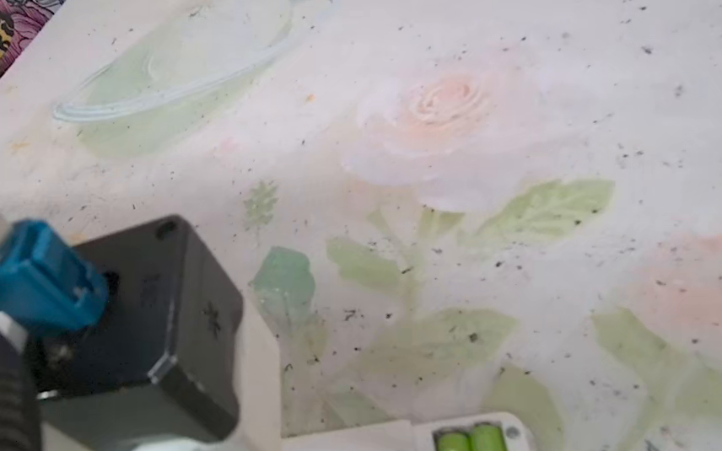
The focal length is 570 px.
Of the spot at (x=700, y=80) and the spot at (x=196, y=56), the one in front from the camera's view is the spot at (x=700, y=80).
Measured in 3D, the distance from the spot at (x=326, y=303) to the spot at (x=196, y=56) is 28.8 cm.
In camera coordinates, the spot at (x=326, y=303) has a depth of 26.0 cm.
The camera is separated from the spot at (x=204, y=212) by 32.9 cm.
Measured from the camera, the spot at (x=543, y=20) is 34.3 cm away.
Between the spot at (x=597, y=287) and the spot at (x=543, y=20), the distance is 16.6 cm.
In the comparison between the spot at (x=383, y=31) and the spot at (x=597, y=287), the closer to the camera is the spot at (x=597, y=287).
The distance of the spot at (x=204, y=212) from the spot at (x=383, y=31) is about 16.1 cm.
